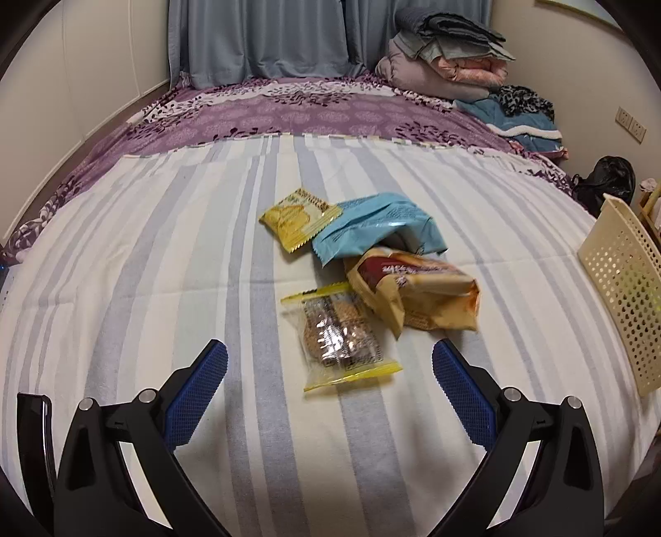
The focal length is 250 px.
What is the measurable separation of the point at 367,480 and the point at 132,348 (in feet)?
0.601

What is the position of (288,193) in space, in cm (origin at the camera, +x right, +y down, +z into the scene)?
(-4.5, -8.8, 27.5)

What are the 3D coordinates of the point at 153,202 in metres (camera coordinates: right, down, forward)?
(-0.230, -0.091, 0.270)

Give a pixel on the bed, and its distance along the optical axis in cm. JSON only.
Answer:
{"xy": [165, 248], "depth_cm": 21.1}

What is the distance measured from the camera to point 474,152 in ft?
2.026

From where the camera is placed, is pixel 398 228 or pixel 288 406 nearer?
pixel 288 406

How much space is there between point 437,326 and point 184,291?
19.1 cm

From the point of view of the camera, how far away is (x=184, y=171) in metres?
0.327

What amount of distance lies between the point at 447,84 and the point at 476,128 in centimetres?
38.3

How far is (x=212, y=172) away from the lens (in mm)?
322

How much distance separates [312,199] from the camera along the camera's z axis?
0.689 feet

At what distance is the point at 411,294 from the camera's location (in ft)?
0.465

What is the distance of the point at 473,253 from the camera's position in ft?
0.722

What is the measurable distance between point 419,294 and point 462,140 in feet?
2.593

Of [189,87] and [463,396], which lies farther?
[189,87]

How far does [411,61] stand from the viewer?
2.911 feet

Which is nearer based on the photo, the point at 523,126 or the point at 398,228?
the point at 398,228

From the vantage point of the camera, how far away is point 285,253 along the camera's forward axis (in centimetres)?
20.9
